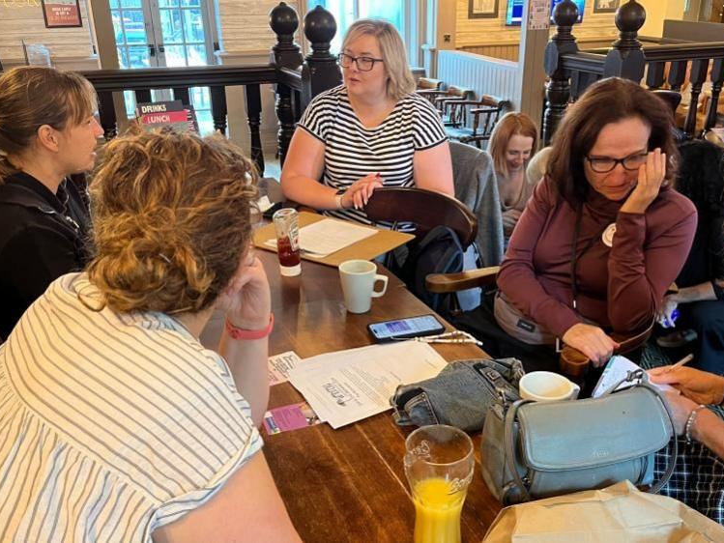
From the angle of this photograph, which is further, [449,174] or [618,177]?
[449,174]

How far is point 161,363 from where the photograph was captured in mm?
783

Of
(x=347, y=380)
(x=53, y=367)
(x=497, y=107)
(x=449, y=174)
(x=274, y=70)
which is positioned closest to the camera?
(x=53, y=367)

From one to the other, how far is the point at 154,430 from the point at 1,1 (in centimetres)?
701

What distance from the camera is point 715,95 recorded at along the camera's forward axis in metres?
3.29

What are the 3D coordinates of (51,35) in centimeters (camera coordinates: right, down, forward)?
(-301, -230, 668)

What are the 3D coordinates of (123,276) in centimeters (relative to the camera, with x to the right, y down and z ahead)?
(-28, 1, 81)

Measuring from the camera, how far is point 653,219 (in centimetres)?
171

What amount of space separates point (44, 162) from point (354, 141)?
1.00 metres

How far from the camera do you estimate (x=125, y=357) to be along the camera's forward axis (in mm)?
787

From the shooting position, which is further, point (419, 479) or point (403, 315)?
point (403, 315)

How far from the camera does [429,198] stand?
212cm

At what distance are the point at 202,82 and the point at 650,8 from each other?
696 cm

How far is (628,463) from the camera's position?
3.09ft

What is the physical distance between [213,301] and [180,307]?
0.05 m

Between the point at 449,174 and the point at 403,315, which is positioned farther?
the point at 449,174

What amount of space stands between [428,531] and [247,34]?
682cm

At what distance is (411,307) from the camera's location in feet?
5.07

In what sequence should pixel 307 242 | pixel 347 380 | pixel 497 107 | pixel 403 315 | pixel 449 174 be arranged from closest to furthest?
pixel 347 380 → pixel 403 315 → pixel 307 242 → pixel 449 174 → pixel 497 107

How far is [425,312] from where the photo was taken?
1519 millimetres

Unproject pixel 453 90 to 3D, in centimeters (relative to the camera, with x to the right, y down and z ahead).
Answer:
(92, -181, 661)

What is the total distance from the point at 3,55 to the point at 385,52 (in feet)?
18.9

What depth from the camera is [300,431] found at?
112cm
